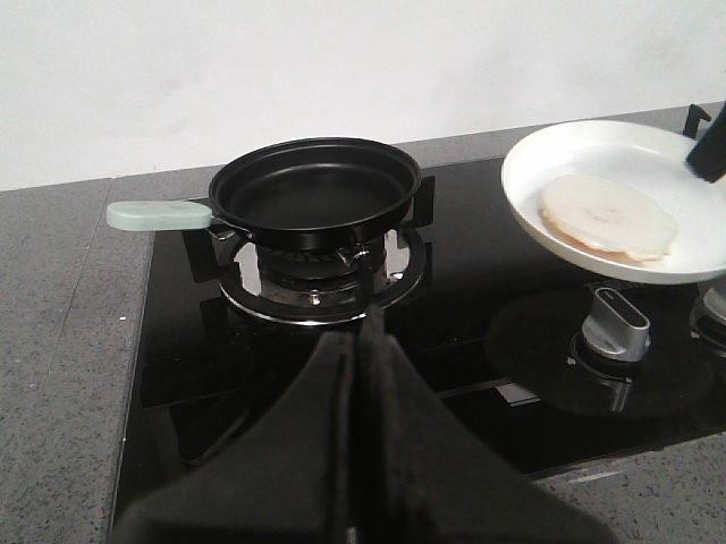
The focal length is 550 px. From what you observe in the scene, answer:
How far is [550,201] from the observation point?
0.401 metres

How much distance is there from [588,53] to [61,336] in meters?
0.698

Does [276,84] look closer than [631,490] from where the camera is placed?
No

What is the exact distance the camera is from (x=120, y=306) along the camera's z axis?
0.451m

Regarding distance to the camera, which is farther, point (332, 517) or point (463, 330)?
point (463, 330)

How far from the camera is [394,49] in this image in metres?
0.680

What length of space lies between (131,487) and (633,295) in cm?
36.7

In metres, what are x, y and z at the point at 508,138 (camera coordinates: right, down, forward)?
(0.193, -0.144, 0.743)

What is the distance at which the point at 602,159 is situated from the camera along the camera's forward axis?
18.07 inches

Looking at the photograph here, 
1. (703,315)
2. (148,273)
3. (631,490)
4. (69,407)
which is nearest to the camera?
(631,490)

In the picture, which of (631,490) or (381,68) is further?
(381,68)

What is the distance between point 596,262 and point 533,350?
77mm

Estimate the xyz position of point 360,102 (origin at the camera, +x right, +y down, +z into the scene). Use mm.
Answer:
(-5, -183, 706)

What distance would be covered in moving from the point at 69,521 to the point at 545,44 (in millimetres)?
708

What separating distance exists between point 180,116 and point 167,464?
0.455 meters

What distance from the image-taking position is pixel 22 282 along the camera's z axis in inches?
19.15

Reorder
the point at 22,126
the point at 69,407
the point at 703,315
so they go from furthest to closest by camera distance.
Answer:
1. the point at 22,126
2. the point at 703,315
3. the point at 69,407

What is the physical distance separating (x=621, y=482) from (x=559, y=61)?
59.2 centimetres

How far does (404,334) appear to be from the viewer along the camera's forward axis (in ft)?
1.319

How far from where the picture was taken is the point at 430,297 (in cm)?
44.0

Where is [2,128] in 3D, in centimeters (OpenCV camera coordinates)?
(-40.0, -13.1, 62.0)

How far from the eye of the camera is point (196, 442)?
32.8 cm

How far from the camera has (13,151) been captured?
25.03 inches
